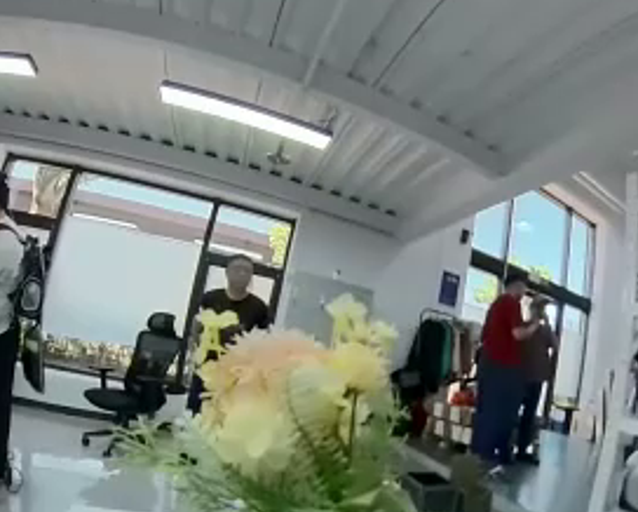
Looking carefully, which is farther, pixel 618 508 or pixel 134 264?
pixel 134 264

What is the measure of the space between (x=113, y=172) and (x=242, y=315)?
2751mm

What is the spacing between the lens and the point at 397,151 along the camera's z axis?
314.7 centimetres

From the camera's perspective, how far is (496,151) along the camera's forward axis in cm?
268.8

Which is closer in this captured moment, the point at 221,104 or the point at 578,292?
the point at 221,104

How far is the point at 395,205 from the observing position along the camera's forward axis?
420.0cm

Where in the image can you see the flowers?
(277,421)

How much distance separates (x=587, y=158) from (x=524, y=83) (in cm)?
66.6

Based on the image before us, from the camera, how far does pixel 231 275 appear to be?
2.45 metres

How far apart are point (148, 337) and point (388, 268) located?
2.78 meters

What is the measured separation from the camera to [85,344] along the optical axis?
3.55 m

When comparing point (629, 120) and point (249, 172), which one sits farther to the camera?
point (249, 172)

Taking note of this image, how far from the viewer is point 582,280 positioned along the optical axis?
18.497 feet

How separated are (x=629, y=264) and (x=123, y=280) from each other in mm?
4334

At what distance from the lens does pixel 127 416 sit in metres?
2.79

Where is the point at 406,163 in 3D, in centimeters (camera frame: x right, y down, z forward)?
(79.3, -88.9, 329.4)

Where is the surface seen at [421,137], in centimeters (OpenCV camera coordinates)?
(70.8, -88.5, 253.2)

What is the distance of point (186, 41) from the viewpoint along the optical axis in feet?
7.03
